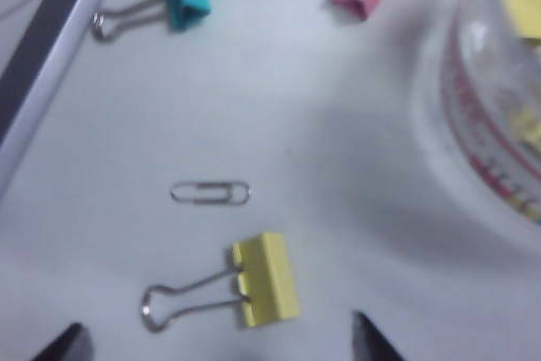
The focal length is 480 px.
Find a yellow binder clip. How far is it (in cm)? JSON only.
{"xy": [268, 297], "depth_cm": 14.1}
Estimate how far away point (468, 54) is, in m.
0.11
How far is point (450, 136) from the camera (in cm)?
14.6
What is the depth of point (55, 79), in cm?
18.9
